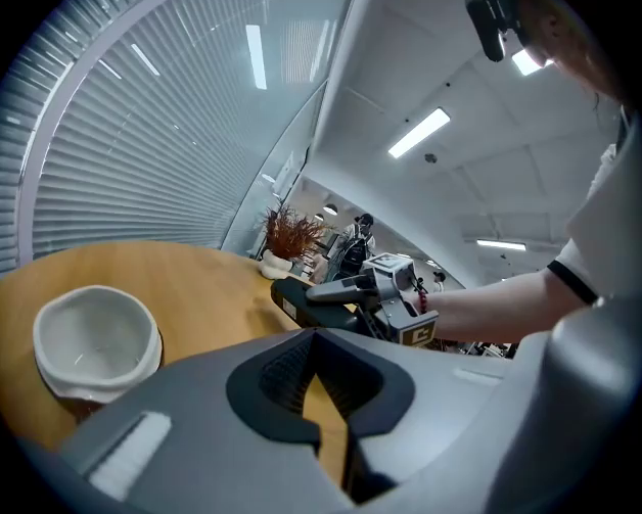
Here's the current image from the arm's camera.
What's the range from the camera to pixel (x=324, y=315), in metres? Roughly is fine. roughly 0.22 metres
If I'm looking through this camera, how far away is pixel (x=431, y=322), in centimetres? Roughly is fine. roughly 17 centimetres
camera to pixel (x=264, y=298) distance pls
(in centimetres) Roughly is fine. roughly 40 centimetres
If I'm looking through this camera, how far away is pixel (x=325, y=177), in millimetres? roughly 3067 millimetres
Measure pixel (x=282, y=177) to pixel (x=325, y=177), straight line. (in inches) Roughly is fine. roughly 60 inches
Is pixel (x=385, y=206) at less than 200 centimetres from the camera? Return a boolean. false
